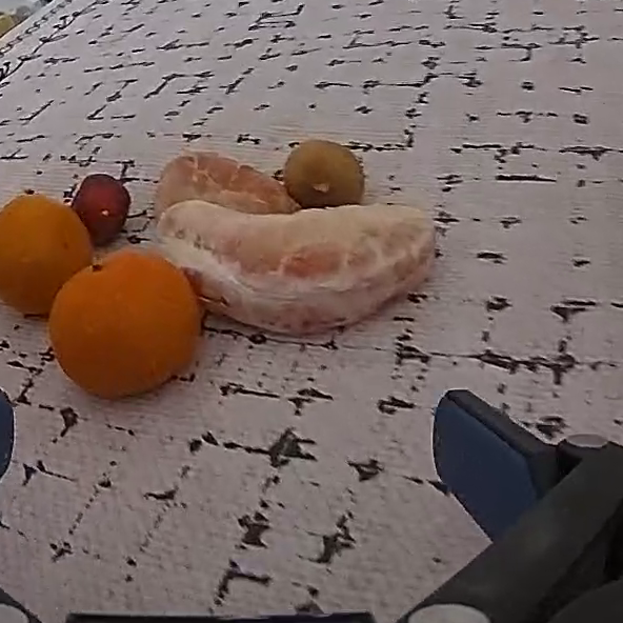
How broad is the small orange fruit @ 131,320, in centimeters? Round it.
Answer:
About 4 centimeters across.
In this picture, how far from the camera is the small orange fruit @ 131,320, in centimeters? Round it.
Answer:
The depth is 21 centimeters.
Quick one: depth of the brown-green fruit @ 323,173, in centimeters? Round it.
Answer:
I'd say 26 centimeters.
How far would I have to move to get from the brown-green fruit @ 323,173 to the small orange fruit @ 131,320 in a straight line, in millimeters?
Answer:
approx 86 millimeters
